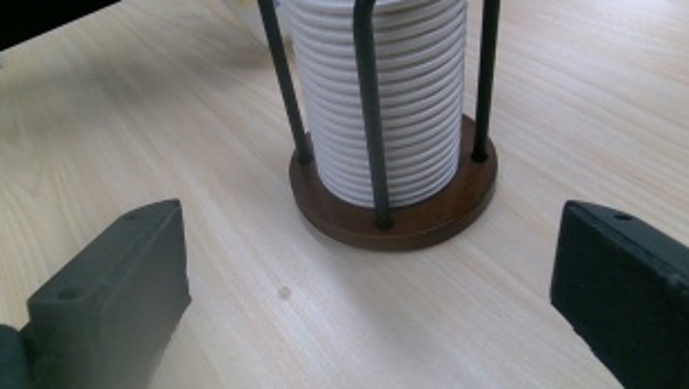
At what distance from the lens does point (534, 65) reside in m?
0.313

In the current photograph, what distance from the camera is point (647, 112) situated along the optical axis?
271 mm

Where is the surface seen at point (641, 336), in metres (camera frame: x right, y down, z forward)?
(0.046, 0.022, 0.077)

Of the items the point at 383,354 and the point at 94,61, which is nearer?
the point at 383,354

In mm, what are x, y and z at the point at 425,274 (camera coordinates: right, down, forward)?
(36, 35, 216)

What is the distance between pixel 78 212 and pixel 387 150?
0.187 metres

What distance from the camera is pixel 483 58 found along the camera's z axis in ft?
0.675

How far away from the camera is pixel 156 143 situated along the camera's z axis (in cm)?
30.9

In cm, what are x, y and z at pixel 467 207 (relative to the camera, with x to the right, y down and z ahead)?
(5.7, 0.6, 22.5)

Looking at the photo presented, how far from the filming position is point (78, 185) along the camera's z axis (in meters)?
0.290

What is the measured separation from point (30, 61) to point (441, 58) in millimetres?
400

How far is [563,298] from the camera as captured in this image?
97 millimetres

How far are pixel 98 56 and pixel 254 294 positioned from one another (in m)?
0.300

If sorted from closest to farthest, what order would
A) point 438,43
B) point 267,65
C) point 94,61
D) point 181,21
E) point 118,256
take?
point 118,256 → point 438,43 → point 267,65 → point 94,61 → point 181,21

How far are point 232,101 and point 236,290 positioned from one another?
0.155 meters

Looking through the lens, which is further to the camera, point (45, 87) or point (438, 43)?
point (45, 87)

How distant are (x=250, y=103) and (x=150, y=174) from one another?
8.2 centimetres

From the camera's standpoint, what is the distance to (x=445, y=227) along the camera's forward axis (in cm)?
22.0

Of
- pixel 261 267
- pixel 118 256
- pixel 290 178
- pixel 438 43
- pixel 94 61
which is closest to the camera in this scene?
pixel 118 256

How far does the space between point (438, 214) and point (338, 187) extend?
0.048 metres

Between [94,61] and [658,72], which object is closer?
[658,72]

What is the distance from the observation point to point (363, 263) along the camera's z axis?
22.4 cm

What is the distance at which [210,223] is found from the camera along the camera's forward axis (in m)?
0.254
